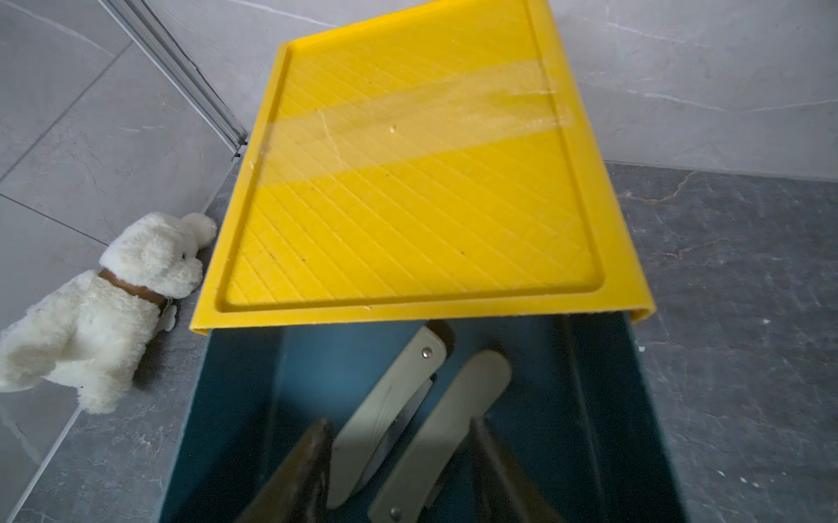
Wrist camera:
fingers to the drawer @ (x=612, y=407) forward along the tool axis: 2 centimetres
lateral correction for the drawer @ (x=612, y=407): right
